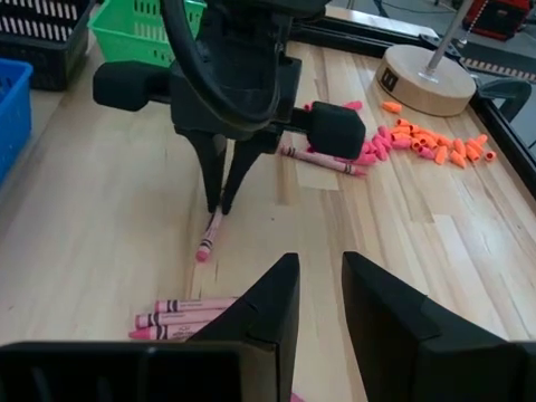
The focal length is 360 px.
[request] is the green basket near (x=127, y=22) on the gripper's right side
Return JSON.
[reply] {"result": false}
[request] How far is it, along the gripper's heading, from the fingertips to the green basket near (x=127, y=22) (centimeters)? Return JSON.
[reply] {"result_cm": 37.9}
